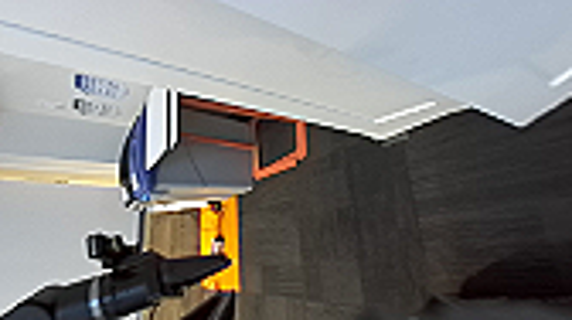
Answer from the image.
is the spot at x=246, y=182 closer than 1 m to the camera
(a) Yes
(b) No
b
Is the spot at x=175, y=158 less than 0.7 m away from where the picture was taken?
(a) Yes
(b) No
b
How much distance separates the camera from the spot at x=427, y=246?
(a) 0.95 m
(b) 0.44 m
a
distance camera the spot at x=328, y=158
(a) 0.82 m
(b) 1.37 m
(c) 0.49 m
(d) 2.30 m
b
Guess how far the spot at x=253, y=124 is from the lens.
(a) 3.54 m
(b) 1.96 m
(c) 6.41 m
b
